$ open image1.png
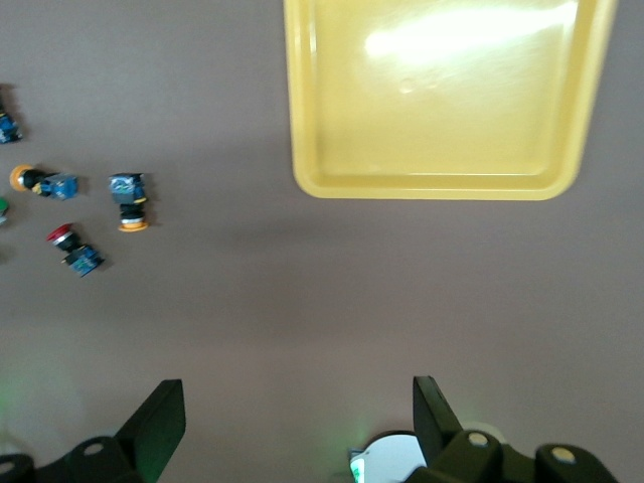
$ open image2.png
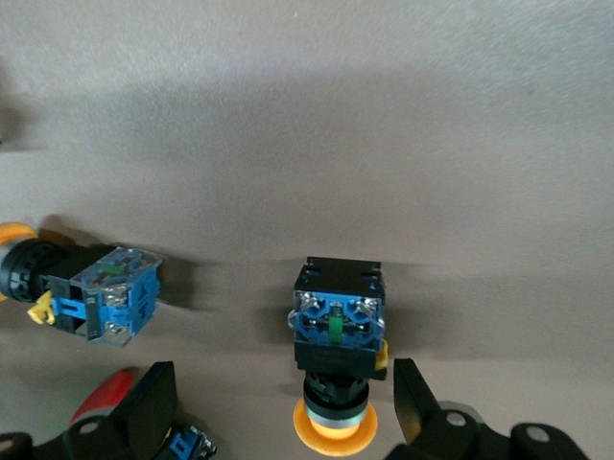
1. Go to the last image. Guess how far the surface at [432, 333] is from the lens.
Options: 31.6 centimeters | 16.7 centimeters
16.7 centimeters
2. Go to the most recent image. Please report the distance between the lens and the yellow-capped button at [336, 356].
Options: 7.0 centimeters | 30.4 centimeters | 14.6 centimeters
14.6 centimeters
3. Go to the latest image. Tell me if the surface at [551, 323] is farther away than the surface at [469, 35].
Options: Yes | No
Yes
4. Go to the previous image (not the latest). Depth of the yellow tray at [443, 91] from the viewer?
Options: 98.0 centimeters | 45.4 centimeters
45.4 centimeters
